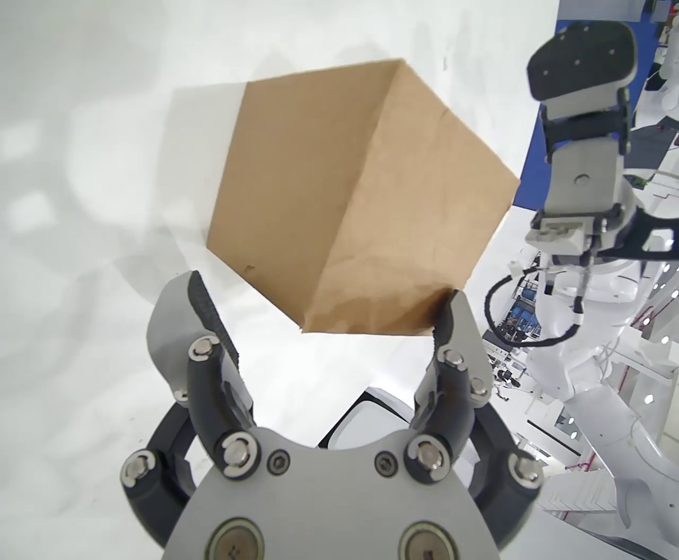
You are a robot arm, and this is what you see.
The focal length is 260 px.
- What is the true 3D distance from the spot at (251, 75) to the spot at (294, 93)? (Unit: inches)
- 1.6in
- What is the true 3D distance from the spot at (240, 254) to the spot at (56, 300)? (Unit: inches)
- 3.0in
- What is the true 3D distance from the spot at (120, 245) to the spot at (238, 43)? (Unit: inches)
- 3.8in
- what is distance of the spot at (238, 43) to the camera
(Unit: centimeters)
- 9.9cm
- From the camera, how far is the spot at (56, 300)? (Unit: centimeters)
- 9.5cm
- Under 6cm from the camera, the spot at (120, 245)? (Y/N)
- N
